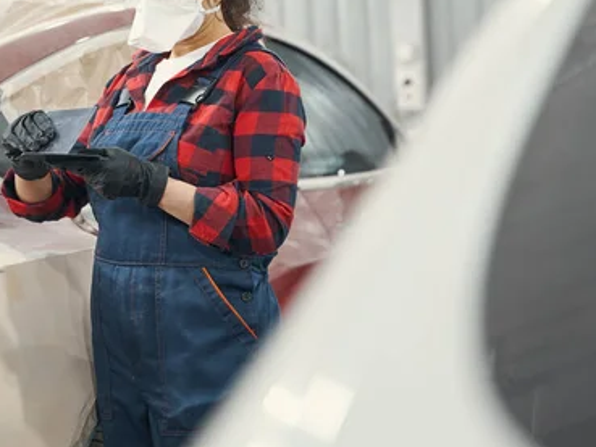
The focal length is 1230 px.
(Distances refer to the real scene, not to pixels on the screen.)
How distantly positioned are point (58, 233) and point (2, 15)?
0.87 m

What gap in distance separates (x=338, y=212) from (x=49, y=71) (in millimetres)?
874

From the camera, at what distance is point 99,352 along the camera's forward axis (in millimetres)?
2154

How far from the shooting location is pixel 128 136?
2.11 m

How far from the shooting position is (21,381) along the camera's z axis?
6.81ft

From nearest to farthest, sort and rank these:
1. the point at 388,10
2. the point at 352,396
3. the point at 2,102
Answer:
the point at 352,396 → the point at 2,102 → the point at 388,10

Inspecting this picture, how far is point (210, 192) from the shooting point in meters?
2.00

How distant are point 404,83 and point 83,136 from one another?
371 cm

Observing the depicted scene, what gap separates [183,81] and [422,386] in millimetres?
1494

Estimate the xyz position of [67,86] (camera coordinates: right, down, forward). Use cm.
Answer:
(-46, -28, 248)

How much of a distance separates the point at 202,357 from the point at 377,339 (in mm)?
1407

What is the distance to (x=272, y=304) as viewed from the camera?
220 centimetres

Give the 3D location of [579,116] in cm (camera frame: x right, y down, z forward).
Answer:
(19, -7, 83)

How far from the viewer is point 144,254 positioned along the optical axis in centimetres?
207

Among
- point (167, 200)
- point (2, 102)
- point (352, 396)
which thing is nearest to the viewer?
point (352, 396)

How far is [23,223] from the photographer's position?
2.27 m

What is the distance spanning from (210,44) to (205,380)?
590mm

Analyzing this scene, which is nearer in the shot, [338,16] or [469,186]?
[469,186]

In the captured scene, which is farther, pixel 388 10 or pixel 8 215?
pixel 388 10

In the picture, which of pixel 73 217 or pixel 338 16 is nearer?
pixel 73 217

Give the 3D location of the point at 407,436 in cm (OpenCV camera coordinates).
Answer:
(6, 12, 67)

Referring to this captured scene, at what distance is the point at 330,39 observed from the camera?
19.9ft

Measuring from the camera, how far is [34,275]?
212 cm
